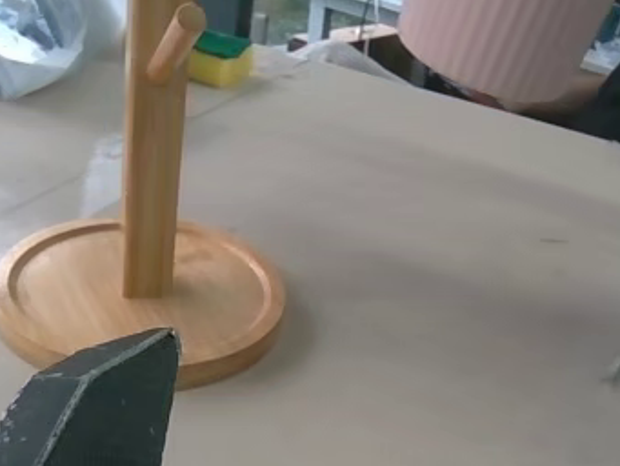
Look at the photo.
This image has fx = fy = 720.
[request] Find out if the spot at x=130, y=446 is farther than 5.1 centimeters from the camera
[reply] Yes.
[request] depth check: the spot at x=137, y=324 vs the spot at x=324, y=233, which is farther
[reply] The spot at x=324, y=233.
[request] Taking depth into account, what's the distance between the spot at x=13, y=314 and the spot at x=419, y=20? (in cm)
[reply] 21.7 centimeters.
[request] What's the length of the vector from the spot at x=130, y=446 to the spot at x=146, y=244? (in cm)
[reply] 22.5 centimeters.
